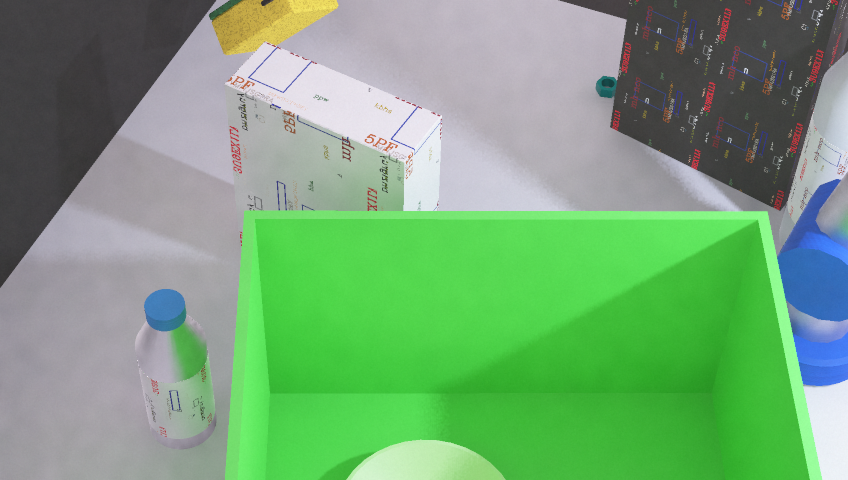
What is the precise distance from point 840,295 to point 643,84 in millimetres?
309

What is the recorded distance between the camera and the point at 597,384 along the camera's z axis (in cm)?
133.7

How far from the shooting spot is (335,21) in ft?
5.38

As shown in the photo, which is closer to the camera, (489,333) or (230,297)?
(489,333)

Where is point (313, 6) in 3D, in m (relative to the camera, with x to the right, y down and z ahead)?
(-0.096, -0.203, 1.422)

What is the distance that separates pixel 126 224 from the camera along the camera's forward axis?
4.785 feet

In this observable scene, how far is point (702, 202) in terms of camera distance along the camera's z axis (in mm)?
1491

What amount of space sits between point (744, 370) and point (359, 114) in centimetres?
35.4

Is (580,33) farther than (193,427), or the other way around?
(580,33)

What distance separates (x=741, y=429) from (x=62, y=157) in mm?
634

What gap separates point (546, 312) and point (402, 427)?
0.518 feet

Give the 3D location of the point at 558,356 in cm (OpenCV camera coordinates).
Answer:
(10.8, 9.3, 130.7)

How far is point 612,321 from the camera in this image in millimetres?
1273

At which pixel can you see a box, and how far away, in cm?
[326, 141], 127.6 cm

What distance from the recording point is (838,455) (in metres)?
1.31

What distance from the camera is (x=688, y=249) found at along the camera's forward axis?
1208 millimetres

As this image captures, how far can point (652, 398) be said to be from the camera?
134.4 cm

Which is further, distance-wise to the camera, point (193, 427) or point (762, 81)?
point (762, 81)
